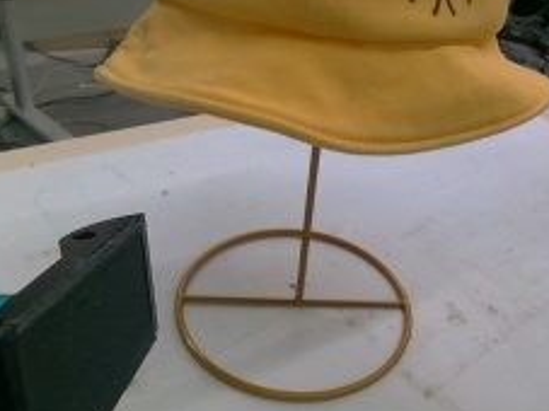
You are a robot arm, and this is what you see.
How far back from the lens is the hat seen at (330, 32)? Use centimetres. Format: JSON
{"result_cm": 19.0}
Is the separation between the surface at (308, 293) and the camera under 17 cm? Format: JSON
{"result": false}
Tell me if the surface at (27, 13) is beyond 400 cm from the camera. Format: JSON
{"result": false}
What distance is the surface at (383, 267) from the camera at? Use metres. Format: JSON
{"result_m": 0.395}
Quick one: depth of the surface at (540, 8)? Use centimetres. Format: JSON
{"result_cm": 337.3}
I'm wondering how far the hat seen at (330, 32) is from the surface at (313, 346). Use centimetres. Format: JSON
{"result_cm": 20.9}
